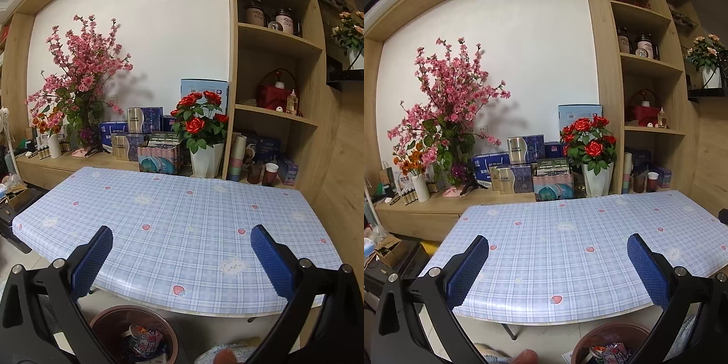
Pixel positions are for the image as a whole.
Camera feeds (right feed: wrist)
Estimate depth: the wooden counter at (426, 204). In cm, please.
Somewhere near 98.9 centimetres.
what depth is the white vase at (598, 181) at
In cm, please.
The white vase at (598, 181) sits about 85.2 centimetres away.
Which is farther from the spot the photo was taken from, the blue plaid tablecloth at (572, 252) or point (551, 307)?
The blue plaid tablecloth at (572, 252) is the farther one.
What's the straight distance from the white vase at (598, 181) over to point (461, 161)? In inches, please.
Around 36.3 inches, point to point.
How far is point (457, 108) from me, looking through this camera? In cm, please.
It's roughly 80.1 centimetres from the lens.
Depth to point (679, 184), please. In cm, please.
It's 81.5 centimetres away.
